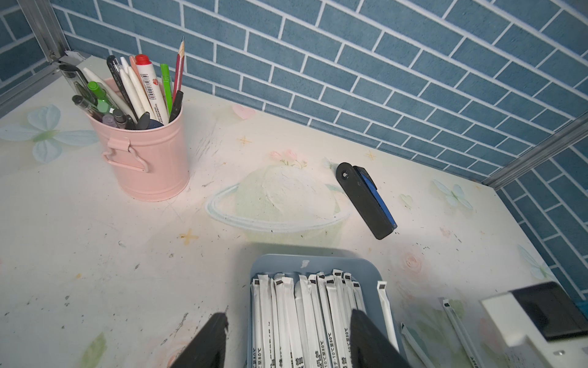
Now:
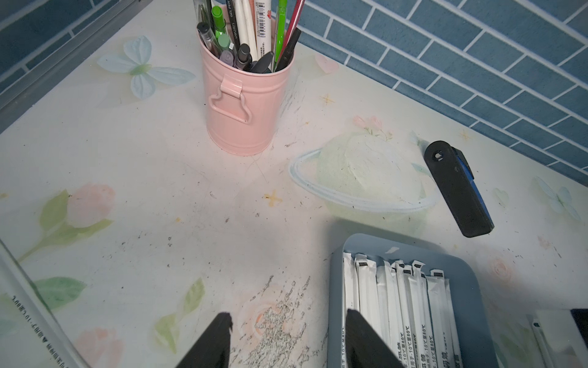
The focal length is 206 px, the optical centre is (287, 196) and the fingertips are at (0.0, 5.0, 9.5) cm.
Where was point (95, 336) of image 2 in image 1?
out of view
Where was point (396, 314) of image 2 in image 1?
[313, 324]
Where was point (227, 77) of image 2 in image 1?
[113, 136]
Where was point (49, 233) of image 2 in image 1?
out of view
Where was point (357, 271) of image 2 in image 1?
[275, 290]
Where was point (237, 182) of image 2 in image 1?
[150, 227]
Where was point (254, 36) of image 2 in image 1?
[147, 99]
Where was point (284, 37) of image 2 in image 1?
[172, 97]
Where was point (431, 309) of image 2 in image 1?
[349, 312]
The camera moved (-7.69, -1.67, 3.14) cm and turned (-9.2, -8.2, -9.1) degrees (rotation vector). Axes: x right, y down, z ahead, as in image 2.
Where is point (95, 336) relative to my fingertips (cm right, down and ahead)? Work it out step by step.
Match in image 1: out of view, so can't triangulate
Depth ≈ 17.5 cm
Right of the camera ≈ -16.4 cm
Down from the camera ≈ 11.1 cm
Offset = (right, down, depth) − fingertips = (-16.4, 11.1, 17.5) − (0.0, 5.0, 9.5) = (-16.4, 6.1, 8.0) cm
Would the fingertips close on that exact spot? no
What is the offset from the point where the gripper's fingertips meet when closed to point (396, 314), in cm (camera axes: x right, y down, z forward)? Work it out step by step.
Match in image 1: (313, 324)
Lens distortion: small
Without the rotation = (313, 324) rotated by (9.2, 8.2, 9.1) degrees = (323, 289)
Disparity in x = 323 − 396 = -73 px
Pixels from centre = 323 − 287 = 36 px
Depth = (focal length × move right − pixels from centre × move ahead) ÷ disparity = (206 × (-7.69) − 36 × 3.14) ÷ (-73) = (-1584.14 − 113.04) ÷ (-73) = -1697.18 ÷ (-73) = 23.2 cm
Right of the camera ≈ 12.3 cm
Down from the camera ≈ 12.4 cm
Offset = (right, down, depth) − fingertips = (12.3, 12.4, 23.2) − (0.0, 5.0, 9.5) = (12.3, 7.4, 13.7) cm
Would the fingertips close on that exact spot? no
